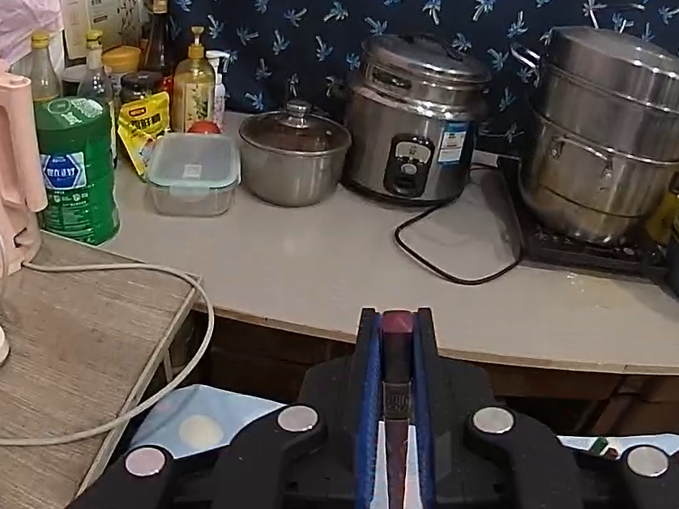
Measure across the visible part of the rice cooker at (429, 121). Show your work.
Real size ≈ 22.4 cm
Edge pixels: (347, 106), (477, 130)
Size in pixels = √((477 - 347)² + (130 - 106)²) = 132 px
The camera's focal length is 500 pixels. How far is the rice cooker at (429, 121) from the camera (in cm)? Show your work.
Depth = focal length × real size / size in pixels = 500 × 22.4 / 132 = 84.8 cm
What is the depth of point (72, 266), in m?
0.518
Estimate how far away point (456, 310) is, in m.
0.654
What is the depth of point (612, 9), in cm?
94.3
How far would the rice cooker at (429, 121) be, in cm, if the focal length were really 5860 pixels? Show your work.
Depth = focal length × real size / size in pixels = 5860 × 22.4 / 132 = 994.4 cm
